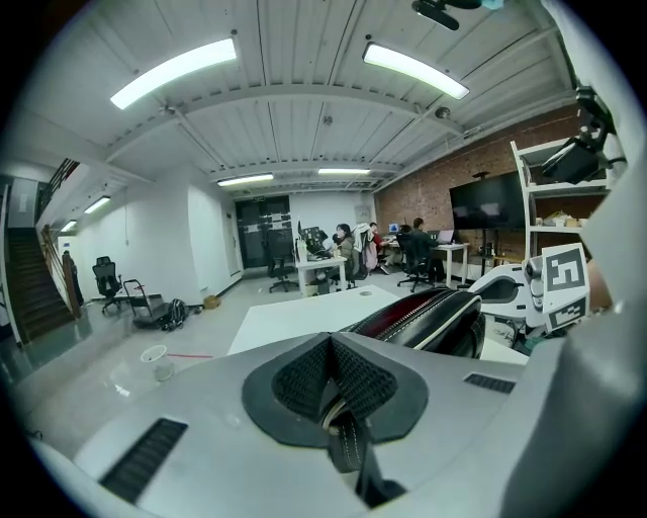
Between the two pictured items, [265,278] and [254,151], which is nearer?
[254,151]

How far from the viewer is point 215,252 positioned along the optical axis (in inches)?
121.15

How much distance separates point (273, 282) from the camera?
3.732m

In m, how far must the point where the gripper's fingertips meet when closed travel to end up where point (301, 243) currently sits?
1.654

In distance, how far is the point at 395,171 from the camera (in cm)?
351.9

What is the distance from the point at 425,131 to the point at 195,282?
500.1cm

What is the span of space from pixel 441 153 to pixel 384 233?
2.879 meters

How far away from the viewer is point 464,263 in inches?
84.47

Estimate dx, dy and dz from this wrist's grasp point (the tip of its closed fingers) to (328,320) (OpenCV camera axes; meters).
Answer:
(-0.002, 0.150, 0.369)

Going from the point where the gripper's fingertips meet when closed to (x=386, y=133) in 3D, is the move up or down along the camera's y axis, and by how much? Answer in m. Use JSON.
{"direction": "up", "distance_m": 2.311}

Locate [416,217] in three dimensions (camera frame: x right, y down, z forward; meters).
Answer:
(2.222, -1.023, 3.396)

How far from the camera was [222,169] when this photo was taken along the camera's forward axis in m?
2.729

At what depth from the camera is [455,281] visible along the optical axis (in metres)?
2.356

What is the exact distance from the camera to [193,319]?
1.928 meters

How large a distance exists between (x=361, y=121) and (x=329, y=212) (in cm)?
294.6

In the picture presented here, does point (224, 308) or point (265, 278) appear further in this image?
point (265, 278)

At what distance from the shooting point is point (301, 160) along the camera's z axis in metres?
3.066

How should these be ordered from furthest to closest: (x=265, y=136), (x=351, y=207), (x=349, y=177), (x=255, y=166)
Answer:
1. (x=351, y=207)
2. (x=349, y=177)
3. (x=255, y=166)
4. (x=265, y=136)

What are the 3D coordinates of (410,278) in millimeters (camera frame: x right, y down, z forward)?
(1615, 392, 2680)

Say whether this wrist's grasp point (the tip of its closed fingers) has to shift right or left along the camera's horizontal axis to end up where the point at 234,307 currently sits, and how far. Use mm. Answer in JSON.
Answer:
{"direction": "left", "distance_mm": 1651}

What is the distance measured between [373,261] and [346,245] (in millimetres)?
493

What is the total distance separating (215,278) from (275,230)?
2.283 meters

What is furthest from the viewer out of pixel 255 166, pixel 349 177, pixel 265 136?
pixel 349 177

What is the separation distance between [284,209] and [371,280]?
3.316m

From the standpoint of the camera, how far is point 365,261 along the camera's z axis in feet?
7.308

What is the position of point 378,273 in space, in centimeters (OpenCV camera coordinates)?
(129.7, 38.4, 365.5)
